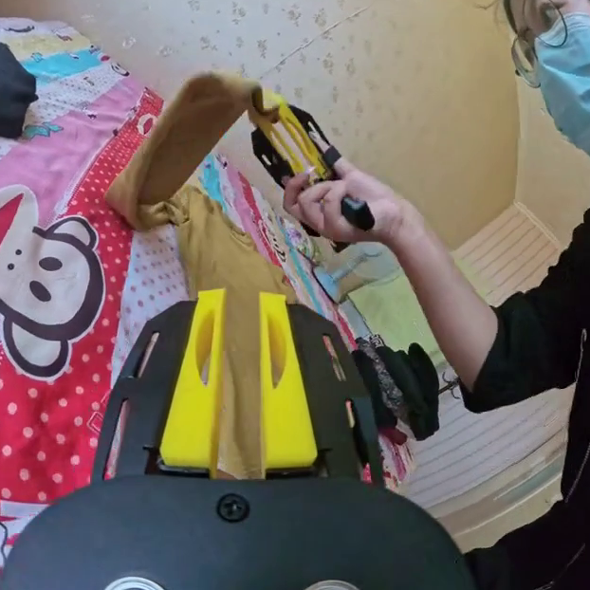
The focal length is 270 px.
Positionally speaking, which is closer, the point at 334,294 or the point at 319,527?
the point at 319,527

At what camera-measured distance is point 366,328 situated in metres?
2.27

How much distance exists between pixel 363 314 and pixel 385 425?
1.51m

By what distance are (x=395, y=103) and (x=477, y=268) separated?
6.168 feet

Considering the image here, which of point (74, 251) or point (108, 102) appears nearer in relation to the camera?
point (74, 251)

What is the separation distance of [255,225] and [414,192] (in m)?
1.41

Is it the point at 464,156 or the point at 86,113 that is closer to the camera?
the point at 86,113

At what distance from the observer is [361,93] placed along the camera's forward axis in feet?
3.85

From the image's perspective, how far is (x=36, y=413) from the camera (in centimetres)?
12.9

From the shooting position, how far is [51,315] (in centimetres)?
18.2

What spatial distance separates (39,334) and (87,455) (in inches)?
4.58

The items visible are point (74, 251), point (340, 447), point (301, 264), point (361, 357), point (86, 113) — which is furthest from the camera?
point (301, 264)

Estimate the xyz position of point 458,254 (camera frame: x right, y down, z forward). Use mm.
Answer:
(1728, -416, 2554)

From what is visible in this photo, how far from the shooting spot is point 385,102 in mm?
1248

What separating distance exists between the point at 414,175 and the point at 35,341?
6.873 feet

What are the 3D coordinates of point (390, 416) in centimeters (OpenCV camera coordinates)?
(36.1, 43.5, 89.9)

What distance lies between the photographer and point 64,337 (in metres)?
0.18

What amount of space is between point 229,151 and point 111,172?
3.234ft

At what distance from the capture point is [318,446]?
67 millimetres

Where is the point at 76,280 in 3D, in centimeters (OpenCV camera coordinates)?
(-23.3, -1.7, 22.4)

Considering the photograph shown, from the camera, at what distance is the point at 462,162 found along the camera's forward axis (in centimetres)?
174.4

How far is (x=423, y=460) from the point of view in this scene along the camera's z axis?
6.616 feet

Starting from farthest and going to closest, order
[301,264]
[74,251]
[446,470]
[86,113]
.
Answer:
[446,470], [301,264], [86,113], [74,251]
